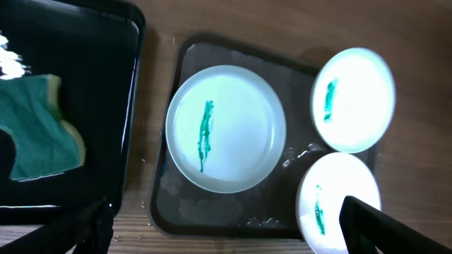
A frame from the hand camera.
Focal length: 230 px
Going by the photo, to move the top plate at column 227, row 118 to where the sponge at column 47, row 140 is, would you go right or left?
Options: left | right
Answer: left
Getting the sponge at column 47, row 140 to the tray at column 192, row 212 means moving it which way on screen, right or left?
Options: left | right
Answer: right
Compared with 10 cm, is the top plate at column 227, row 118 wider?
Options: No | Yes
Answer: Yes
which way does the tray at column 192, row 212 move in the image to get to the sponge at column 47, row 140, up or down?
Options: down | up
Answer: up
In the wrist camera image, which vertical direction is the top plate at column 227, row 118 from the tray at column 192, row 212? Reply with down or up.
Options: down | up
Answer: up
